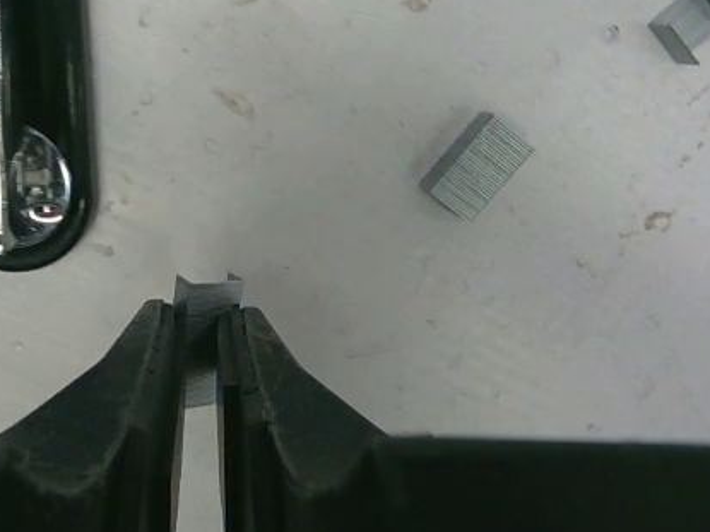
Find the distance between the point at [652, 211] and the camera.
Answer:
In this image, the depth of the point at [652, 211] is roughly 18.8 cm.
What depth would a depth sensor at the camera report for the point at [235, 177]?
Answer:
The camera sees the point at [235, 177] at a depth of 16.7 cm.
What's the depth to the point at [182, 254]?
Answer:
In camera coordinates, the point at [182, 254] has a depth of 17.1 cm.
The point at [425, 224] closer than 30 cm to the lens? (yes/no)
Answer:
yes
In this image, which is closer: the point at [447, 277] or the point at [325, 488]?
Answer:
Measured from the camera, the closer of the point at [447, 277] and the point at [325, 488] is the point at [325, 488].
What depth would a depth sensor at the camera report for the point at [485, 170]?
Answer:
Seen from the camera, the point at [485, 170] lies at a depth of 16.9 cm.
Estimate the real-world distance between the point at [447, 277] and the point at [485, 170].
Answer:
The segment joining the point at [447, 277] and the point at [485, 170] has a length of 2.9 cm.
